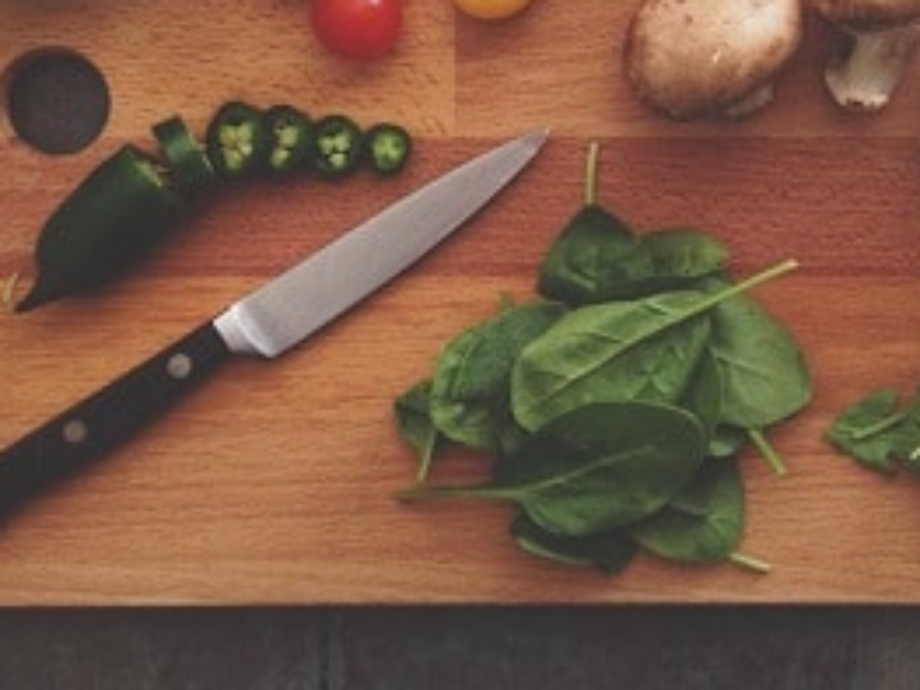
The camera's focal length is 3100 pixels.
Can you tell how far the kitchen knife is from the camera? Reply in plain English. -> Measured from the camera, the kitchen knife is 79.6cm away.
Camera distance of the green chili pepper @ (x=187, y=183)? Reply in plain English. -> The green chili pepper @ (x=187, y=183) is at a depth of 79.6cm.
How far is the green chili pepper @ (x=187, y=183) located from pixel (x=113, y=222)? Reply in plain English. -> The vector from the green chili pepper @ (x=187, y=183) to pixel (x=113, y=222) has a length of 2.1cm.
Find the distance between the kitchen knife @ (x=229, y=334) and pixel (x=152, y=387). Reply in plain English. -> As the crow flies, the kitchen knife @ (x=229, y=334) to pixel (x=152, y=387) is 2.4cm.
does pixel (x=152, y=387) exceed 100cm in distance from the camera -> No
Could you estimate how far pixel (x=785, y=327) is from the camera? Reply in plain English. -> The range from the camera to pixel (x=785, y=327) is 80.3cm.
